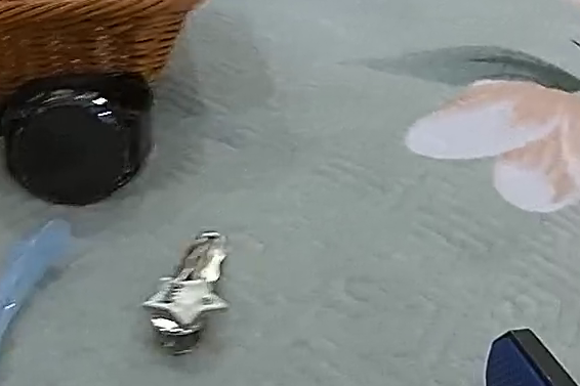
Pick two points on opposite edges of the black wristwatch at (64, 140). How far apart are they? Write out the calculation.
Physical size ≈ 5.8 cm
Edges: (1, 143), (151, 137)
Apparent size = √((151 - 1)² + (143 - 137)²) = 150 px
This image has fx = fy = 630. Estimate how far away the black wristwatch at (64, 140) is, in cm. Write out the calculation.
Depth = focal length × physical size / apparent size = 630 × 5.8 / 150 = 24.4 cm
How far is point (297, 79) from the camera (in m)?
0.333
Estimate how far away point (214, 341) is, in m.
0.186
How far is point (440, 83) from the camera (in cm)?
33.8
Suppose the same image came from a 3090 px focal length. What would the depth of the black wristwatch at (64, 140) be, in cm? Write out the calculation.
Depth = focal length × physical size / apparent size = 3090 × 5.8 / 150 = 119.5 cm
